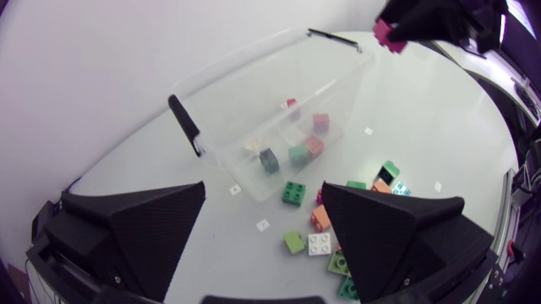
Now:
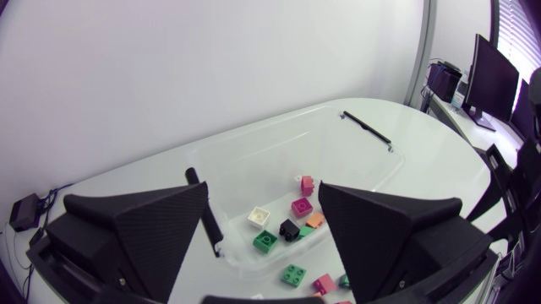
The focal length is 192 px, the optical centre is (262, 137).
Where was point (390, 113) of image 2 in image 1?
[369, 40]
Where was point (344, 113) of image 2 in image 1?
[309, 30]
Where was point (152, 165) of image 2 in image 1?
[149, 132]
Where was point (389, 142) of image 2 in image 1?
[355, 43]
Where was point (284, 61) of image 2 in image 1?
[252, 8]
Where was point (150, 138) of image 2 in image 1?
[143, 107]
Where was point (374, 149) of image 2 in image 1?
[342, 54]
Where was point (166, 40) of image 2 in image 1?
[138, 16]
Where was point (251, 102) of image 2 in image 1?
[229, 52]
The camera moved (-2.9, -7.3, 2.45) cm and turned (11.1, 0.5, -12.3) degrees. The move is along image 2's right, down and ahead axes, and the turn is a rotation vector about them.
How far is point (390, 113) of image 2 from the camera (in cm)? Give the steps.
In image 1: (369, 40)
Lens distortion: too large to triangulate
Estimated depth ≈ 68.1 cm
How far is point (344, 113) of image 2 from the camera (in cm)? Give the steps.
In image 1: (309, 30)
Lens distortion: too large to triangulate
Estimated depth ≈ 32.5 cm
